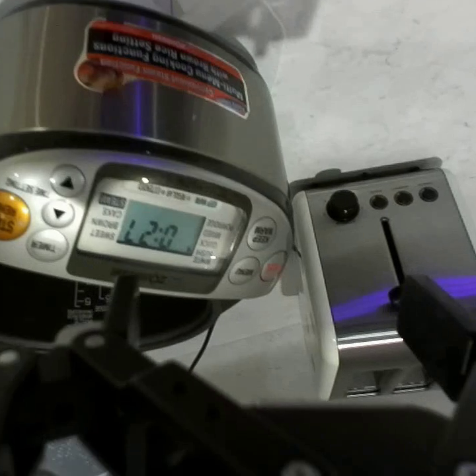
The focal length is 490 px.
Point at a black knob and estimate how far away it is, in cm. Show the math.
Location: (341, 207)
Opposite edges: (329, 199), (358, 213)
Apparent size = sqrt((358 - 329)^2 + (213 - 199)^2) = 32 px
True size: about 2.9 cm
Distance = focal length * true size / apparent size = 490 * 2.9 / 32 = 44.4 cm
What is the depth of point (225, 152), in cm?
24.8
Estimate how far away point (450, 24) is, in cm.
34.1
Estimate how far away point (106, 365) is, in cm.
10.6
